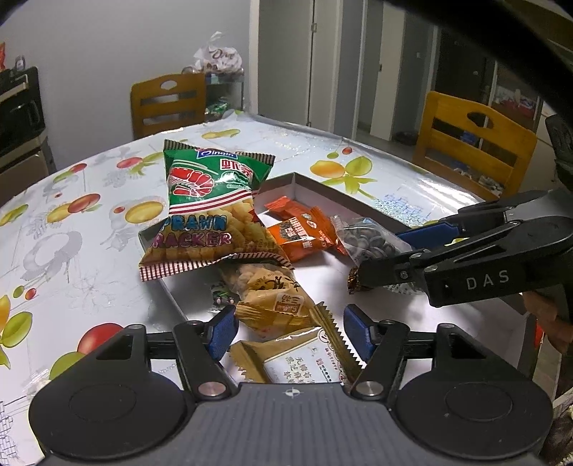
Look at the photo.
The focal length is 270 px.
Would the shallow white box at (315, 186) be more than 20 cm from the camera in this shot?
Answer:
Yes.
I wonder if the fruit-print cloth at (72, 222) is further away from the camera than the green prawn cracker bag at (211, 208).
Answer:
Yes.
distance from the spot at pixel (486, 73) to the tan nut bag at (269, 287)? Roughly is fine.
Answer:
Around 412 cm.
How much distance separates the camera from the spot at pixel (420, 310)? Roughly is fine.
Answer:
Around 20 cm.
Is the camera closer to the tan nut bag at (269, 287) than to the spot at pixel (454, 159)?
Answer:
Yes.
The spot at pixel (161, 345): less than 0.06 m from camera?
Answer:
No.
